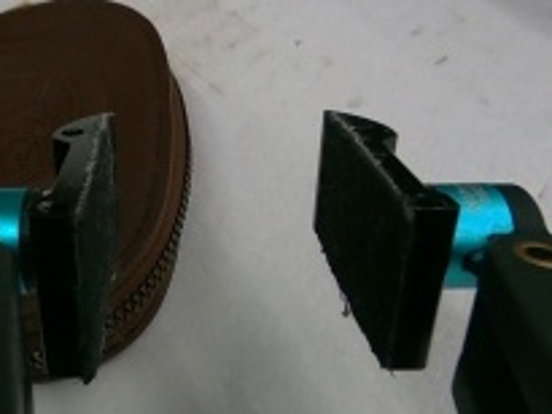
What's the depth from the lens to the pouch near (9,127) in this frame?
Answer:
The pouch near (9,127) sits about 137mm away.
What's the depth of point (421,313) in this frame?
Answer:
Point (421,313) sits about 88mm away.
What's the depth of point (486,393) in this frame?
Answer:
Point (486,393) sits about 82mm away.
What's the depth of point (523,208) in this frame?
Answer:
Point (523,208) sits about 92mm away.
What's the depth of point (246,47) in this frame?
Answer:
Point (246,47) sits about 194mm away.
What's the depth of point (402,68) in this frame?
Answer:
Point (402,68) sits about 188mm away.
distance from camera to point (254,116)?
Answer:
The camera is 176mm from point (254,116).
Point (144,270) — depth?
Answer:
Approximately 118mm.
